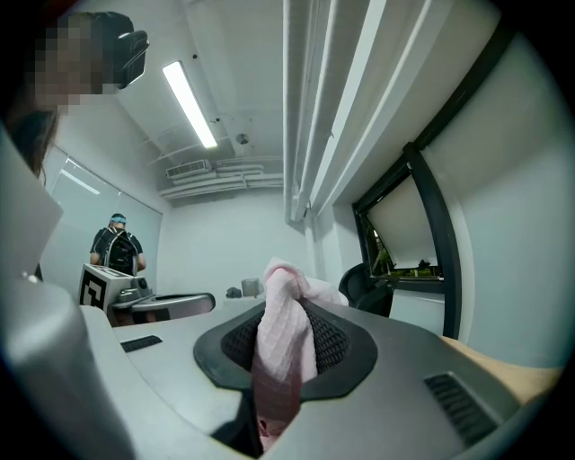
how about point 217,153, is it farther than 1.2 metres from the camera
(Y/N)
Y

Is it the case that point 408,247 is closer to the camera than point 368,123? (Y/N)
N

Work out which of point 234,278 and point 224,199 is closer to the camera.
Point 234,278 is closer to the camera.

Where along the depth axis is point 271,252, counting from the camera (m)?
Roughly 2.46 metres from the viewpoint.

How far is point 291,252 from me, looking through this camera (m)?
Close to 2.48 metres.

